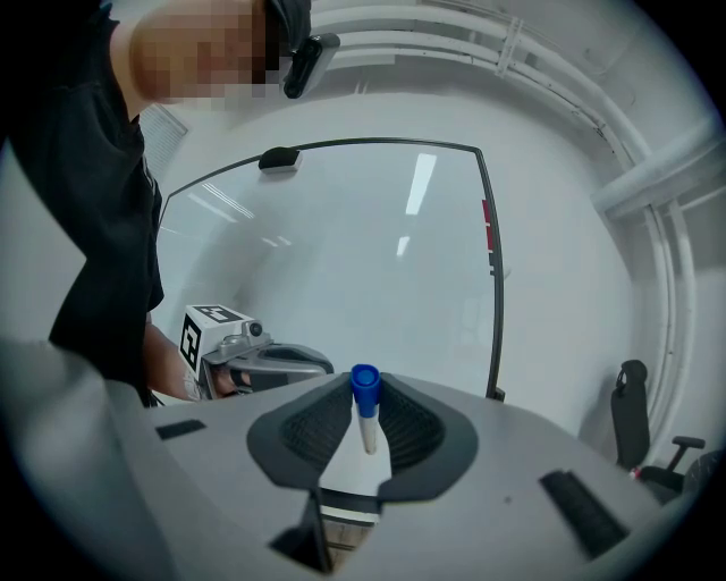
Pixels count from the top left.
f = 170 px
less depth (the surface at x=221, y=205 vs the surface at x=444, y=334) - the surface at x=444, y=334
lens-to-surface at x=281, y=276 distance - 344 millimeters
camera depth of the surface at x=522, y=245 - 404 millimeters
the surface at x=226, y=177 depth from viewpoint - 405 millimeters
Euclidean the surface at x=226, y=177–the surface at x=254, y=224 - 270 millimeters
range to the surface at x=390, y=148 - 347 millimeters
the surface at x=254, y=224 depth from viewpoint - 367 millimeters
